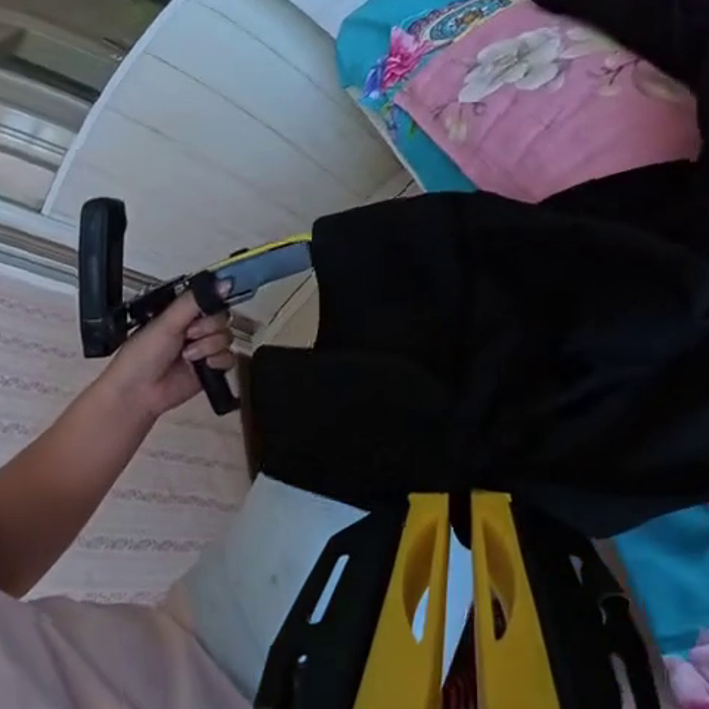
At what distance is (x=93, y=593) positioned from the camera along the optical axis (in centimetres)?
81.1

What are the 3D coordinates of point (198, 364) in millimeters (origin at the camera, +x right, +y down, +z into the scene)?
(-128, 2, 340)

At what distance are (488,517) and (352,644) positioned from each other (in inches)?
1.93

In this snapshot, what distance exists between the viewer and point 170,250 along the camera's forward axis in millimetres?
1415

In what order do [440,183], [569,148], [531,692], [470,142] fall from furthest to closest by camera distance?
[440,183] > [470,142] > [569,148] > [531,692]

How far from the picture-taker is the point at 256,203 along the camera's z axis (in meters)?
1.38

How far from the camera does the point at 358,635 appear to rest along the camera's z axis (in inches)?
2.53

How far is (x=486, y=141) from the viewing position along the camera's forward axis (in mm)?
362

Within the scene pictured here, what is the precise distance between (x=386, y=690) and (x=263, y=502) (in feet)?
0.92

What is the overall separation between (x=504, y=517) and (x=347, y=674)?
0.06 meters

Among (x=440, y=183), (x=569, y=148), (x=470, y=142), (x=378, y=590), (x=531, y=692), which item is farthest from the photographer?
(x=440, y=183)

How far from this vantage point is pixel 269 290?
1.68 metres

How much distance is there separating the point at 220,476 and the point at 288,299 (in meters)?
0.74

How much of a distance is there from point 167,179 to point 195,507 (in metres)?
0.99

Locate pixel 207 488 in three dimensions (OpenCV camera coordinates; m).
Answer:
(-0.487, 0.395, 1.265)

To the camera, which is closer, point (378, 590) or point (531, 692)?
point (531, 692)

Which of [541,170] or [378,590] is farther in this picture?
[541,170]

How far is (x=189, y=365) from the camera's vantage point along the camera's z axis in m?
0.34

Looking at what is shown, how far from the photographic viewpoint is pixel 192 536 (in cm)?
111.1

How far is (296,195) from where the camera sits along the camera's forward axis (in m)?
1.39

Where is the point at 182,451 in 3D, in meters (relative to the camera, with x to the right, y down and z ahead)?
(-0.564, 0.274, 1.282)

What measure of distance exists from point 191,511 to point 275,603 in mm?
1041

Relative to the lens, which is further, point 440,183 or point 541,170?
point 440,183
